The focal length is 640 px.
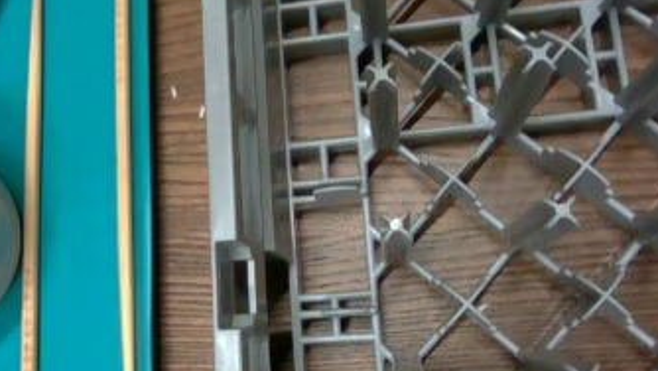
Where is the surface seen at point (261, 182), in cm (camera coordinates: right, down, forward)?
(-2.8, -0.1, 25.5)

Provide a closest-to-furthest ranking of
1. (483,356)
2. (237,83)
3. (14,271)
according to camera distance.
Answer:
1. (237,83)
2. (483,356)
3. (14,271)

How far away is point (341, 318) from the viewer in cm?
29.3

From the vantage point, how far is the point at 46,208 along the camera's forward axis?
0.326 metres

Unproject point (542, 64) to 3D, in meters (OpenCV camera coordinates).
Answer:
(0.069, -0.040, 0.220)

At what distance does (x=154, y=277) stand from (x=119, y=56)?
0.119 metres

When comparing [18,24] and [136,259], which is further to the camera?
[18,24]

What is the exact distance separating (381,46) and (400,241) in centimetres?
10.7

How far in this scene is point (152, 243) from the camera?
307mm

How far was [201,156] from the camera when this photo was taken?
1.066ft

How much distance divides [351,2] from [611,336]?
0.187m

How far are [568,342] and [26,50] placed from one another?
31.3cm

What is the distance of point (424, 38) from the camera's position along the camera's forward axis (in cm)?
31.2

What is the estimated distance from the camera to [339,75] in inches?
12.67

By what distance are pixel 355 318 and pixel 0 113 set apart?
22.4 centimetres

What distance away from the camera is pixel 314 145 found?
0.982 feet

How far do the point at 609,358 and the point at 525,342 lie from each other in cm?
3.4

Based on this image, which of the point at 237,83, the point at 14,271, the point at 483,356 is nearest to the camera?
the point at 237,83

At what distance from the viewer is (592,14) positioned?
0.973 feet

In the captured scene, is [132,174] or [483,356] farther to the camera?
[132,174]

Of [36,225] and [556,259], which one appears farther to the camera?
[36,225]

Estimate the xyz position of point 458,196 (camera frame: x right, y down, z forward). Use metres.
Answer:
(0.055, 0.005, 0.288)

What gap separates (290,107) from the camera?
321 mm
